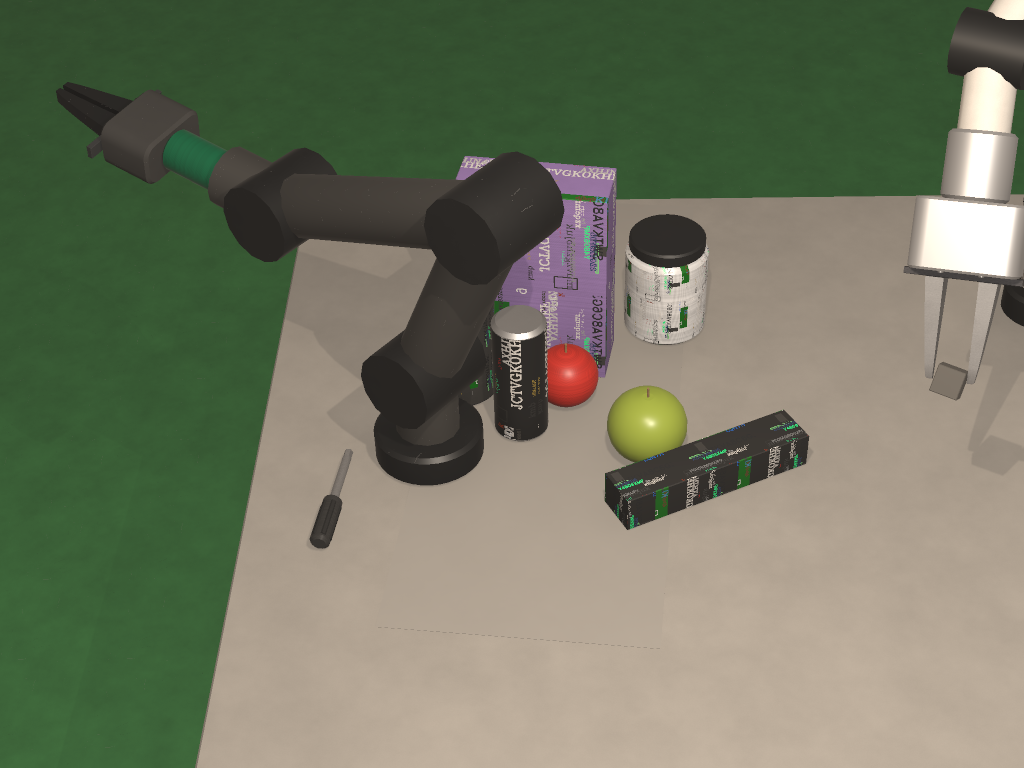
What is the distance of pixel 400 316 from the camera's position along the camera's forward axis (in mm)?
1821

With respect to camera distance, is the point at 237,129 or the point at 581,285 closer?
the point at 581,285

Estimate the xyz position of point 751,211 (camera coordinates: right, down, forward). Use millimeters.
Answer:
(278, -200, 1959)

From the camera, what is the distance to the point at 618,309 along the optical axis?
1820 mm

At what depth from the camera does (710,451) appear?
158.5 centimetres

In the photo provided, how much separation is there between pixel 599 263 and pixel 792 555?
0.339 m

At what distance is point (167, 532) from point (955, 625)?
1528mm

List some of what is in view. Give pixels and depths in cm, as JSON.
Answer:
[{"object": "jar", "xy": [666, 279], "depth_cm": 170.9}, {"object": "screwdriver", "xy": [330, 508], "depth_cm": 156.4}]

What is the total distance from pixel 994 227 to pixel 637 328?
45.1cm

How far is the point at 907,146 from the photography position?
3.498 metres

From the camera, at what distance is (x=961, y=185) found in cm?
142.2

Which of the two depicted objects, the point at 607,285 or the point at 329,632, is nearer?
the point at 329,632

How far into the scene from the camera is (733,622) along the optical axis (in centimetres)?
147.0

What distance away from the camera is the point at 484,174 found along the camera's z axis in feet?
4.552

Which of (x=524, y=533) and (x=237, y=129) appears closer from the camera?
(x=524, y=533)

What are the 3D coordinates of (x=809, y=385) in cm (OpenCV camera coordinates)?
(30.2, 0.2, 171.4)

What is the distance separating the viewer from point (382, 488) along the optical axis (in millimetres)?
1612

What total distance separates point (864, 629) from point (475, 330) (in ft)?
1.402
